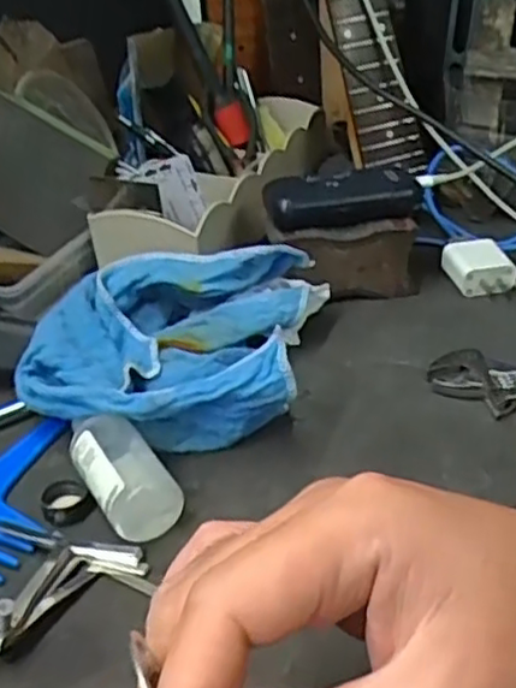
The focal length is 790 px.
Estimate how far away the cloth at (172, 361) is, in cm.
47.1
